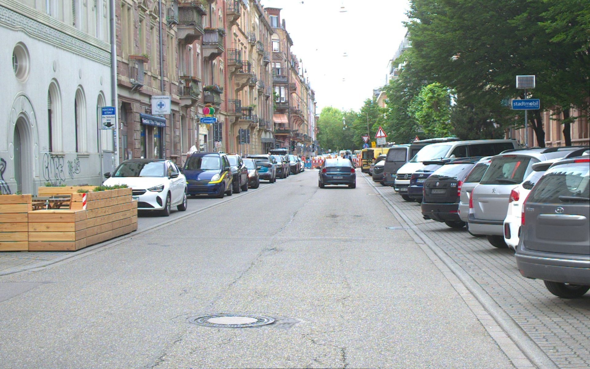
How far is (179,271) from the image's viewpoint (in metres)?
13.8

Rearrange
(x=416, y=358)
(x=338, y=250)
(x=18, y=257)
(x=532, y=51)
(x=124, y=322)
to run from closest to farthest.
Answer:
1. (x=416, y=358)
2. (x=124, y=322)
3. (x=18, y=257)
4. (x=338, y=250)
5. (x=532, y=51)

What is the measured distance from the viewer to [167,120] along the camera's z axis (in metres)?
46.2

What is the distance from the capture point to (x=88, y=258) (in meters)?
15.7

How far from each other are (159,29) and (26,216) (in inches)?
1184

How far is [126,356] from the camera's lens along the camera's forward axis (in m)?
8.06

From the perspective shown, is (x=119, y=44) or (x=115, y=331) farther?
(x=119, y=44)

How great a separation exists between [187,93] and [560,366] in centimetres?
4488

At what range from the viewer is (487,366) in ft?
25.9

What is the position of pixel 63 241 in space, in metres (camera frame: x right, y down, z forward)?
(-3.57, 0.94, 16.42)

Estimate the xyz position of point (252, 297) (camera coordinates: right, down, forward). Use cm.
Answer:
(-44, 124, 1132)

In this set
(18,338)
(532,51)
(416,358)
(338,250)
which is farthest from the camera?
(532,51)

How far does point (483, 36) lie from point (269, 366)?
30.6m

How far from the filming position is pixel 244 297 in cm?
1130

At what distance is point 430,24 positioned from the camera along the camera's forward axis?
133ft

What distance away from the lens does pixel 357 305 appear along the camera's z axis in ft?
35.9

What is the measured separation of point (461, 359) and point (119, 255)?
899 cm

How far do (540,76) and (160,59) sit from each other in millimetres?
17345

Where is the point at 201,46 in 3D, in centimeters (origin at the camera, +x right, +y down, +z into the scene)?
(-505, -734, 5793)

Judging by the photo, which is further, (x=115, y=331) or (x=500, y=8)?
(x=500, y=8)

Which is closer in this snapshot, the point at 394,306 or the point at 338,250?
the point at 394,306

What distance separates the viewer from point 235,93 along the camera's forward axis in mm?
73445

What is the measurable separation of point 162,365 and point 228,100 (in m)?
56.7
